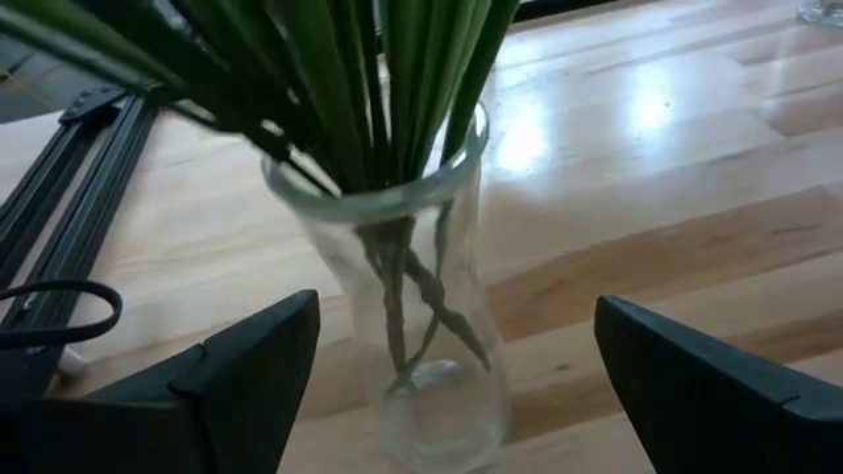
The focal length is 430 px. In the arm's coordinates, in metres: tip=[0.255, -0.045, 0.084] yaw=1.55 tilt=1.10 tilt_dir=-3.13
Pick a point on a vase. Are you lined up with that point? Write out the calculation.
Vase: pixel (452, 350)
Spot straight below the gripper: (465, 439)
Offset right in the image ≈ -0.004 m
Offset up in the image ≈ 0.042 m
Image right, in the arm's axes = (cos(yaw), sin(yaw)) = (cos(1.55), sin(1.55)) = (0.021, 1.000)
Image up, in the arm's axes = (-sin(yaw), cos(yaw)) = (-1.000, 0.021)
Move = offset right * image right + offset up * image up = -0.004 * (0.021, 1.000) + 0.042 * (-1.000, 0.021) = (-0.042, -0.003) m
Target = tip + move = (0.255, -0.045) + (-0.042, -0.003) = (0.213, -0.048) m
Distance to move = sqrt((-0.042)^2 + (-0.003)^2) = 0.042 m
Lined up (within 0.02 m)? 0.042 >= 0.02, so no
